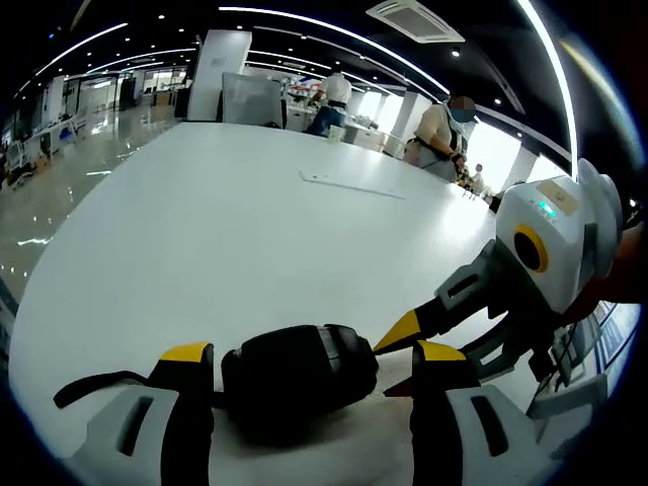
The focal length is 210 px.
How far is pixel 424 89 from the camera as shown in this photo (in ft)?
12.404

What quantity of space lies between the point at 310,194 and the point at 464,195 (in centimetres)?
121.5

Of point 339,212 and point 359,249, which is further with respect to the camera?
point 339,212

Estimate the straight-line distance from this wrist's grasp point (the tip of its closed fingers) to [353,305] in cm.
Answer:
11.8

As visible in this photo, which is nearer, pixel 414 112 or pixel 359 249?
pixel 359 249

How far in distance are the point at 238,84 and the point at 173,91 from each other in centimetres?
385.2

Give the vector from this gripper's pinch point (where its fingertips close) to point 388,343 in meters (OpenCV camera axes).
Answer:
(0.052, 0.016, 0.039)

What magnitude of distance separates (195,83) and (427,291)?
12.991 ft

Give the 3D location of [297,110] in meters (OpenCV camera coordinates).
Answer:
(-0.294, -1.849, 2.428)

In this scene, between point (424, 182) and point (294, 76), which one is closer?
point (424, 182)

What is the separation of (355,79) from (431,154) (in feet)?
18.482

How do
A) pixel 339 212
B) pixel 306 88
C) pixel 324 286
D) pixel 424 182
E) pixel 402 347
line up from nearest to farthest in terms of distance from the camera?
pixel 402 347
pixel 324 286
pixel 339 212
pixel 424 182
pixel 306 88

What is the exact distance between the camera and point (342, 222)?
0.362 m

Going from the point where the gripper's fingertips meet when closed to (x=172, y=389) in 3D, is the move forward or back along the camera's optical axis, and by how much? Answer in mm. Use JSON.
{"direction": "back", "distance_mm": 58}

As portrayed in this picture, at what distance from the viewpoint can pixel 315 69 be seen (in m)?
4.322

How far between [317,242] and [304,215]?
69 millimetres

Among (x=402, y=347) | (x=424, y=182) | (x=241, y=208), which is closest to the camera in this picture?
(x=402, y=347)

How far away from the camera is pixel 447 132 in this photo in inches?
44.81

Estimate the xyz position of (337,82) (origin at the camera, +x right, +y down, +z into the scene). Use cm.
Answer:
(21.0, -192.0, 191.9)

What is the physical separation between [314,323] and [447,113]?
64.83 inches

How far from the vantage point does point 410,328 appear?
0.147 meters

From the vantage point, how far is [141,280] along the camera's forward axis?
0.161m

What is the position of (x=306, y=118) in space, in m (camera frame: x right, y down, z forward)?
(-0.174, -1.743, 2.489)

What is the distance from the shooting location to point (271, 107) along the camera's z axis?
3.447ft

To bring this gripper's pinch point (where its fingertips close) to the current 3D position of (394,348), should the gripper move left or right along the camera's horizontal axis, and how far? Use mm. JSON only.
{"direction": "right", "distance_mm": 57}

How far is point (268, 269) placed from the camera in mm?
233

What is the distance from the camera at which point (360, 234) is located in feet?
1.147
